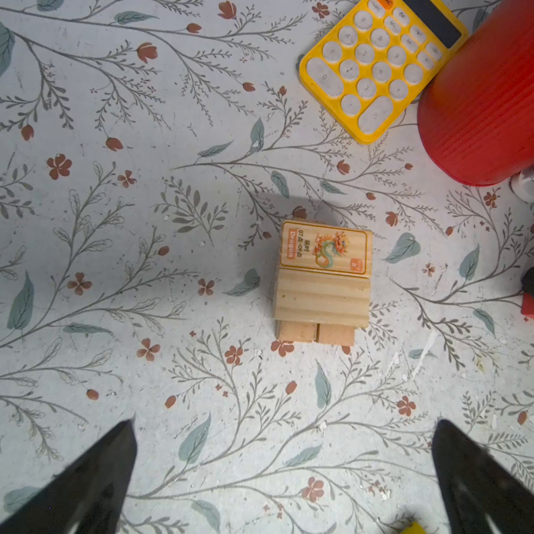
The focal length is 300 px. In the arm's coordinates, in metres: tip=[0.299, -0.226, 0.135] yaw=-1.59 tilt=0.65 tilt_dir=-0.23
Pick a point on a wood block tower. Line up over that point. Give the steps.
Wood block tower: pixel (323, 299)
Where the gripper would land: (252, 374)
Error right in the image ~ 0.040 m
Error up in the image ~ 0.047 m
Image right, in the arm's axes = (cos(yaw), sin(yaw)) = (cos(-1.59), sin(-1.59)) = (-0.019, -1.000)
Image up, in the arm's axes = (-sin(yaw), cos(yaw)) = (1.000, -0.019)
Move = error right * image right + error up * image up = 0.040 * (-0.019, -1.000) + 0.047 * (1.000, -0.019) = (0.046, -0.041) m
Goal = tip + move = (0.299, -0.226) + (0.046, -0.041) = (0.345, -0.267) m
Length of the move = sqrt(0.046**2 + (-0.041)**2) = 0.062 m
Lined up before the move (within 0.02 m)? 0.062 >= 0.02, so no
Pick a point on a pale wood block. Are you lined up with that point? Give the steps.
Pale wood block: pixel (334, 334)
Where the gripper would land: (252, 374)
Error right in the image ~ 0.053 m
Error up in the image ~ 0.026 m
Image right, in the arm's axes = (cos(yaw), sin(yaw)) = (cos(-1.59), sin(-1.59)) = (-0.019, -1.000)
Image up, in the arm's axes = (-sin(yaw), cos(yaw)) = (1.000, -0.019)
Move = error right * image right + error up * image up = 0.053 * (-0.019, -1.000) + 0.026 * (1.000, -0.019) = (0.025, -0.053) m
Goal = tip + move = (0.299, -0.226) + (0.025, -0.053) = (0.324, -0.279) m
Length of the move = sqrt(0.025**2 + (-0.053)**2) = 0.059 m
Lined up (within 0.02 m)? 0.059 >= 0.02, so no
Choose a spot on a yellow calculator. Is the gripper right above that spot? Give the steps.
Yellow calculator: pixel (367, 69)
Where the gripper would land: (252, 374)
Error right in the image ~ 0.092 m
Error up in the image ~ 0.226 m
Image right, in the arm's axes = (cos(yaw), sin(yaw)) = (cos(-1.59), sin(-1.59)) = (-0.019, -1.000)
Image up, in the arm's axes = (-sin(yaw), cos(yaw)) = (1.000, -0.019)
Move = error right * image right + error up * image up = 0.092 * (-0.019, -1.000) + 0.226 * (1.000, -0.019) = (0.224, -0.096) m
Goal = tip + move = (0.299, -0.226) + (0.224, -0.096) = (0.523, -0.322) m
Length of the move = sqrt(0.224**2 + (-0.096)**2) = 0.244 m
Lined up (within 0.02 m)? 0.244 >= 0.02, so no
